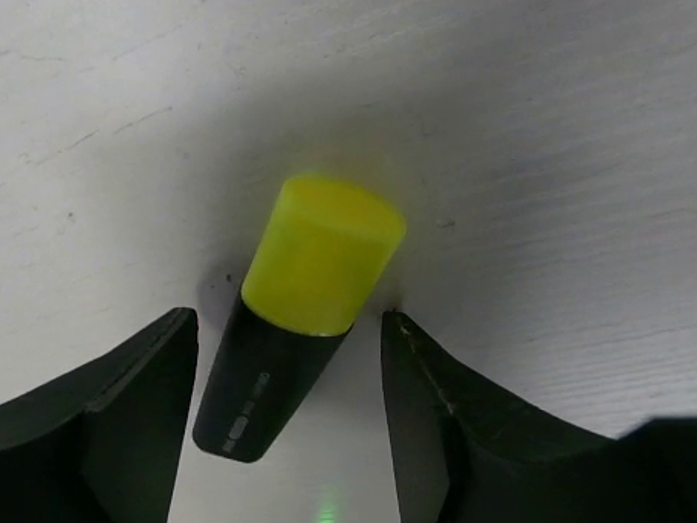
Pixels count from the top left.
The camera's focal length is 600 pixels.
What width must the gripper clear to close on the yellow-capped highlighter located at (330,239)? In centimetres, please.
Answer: It measures about 2.5 cm.
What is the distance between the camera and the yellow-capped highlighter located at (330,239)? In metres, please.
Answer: 0.116 m.
